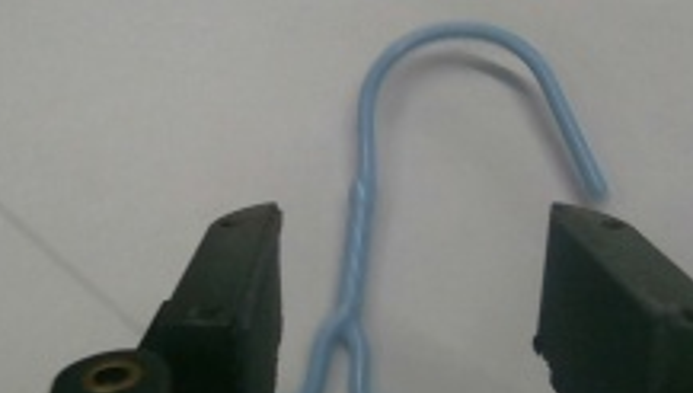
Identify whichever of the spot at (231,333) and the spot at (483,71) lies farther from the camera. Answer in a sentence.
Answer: As for the spot at (231,333) and the spot at (483,71), the farther away is the spot at (483,71).
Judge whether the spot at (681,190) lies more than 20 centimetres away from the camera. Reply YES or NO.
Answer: NO.
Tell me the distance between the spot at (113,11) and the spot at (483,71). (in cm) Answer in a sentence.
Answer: The distance separating the spot at (113,11) and the spot at (483,71) is roughly 11.3 centimetres.
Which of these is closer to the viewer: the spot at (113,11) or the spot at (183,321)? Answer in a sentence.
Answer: Looking at the spot at (113,11) and the spot at (183,321), the camera sits closer to the spot at (183,321).
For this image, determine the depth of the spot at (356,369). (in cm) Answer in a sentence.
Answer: Measured from the camera, the spot at (356,369) is 15.2 centimetres away.
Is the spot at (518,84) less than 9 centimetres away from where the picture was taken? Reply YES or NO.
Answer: NO.
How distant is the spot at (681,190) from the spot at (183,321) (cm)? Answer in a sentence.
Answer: From the spot at (183,321) to the spot at (681,190) it is 13.2 centimetres.
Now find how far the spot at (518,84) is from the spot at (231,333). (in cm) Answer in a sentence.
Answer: The 3D distance between the spot at (231,333) and the spot at (518,84) comes to 13.1 centimetres.
